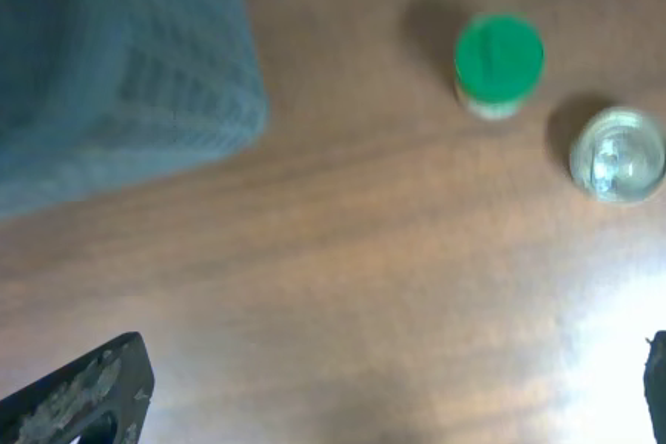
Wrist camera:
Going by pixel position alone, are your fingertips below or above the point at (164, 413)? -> Above.
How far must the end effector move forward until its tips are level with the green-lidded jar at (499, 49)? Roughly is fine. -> 12 in.
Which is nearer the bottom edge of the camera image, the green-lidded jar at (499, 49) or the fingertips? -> The fingertips.
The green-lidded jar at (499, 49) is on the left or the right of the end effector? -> Right.
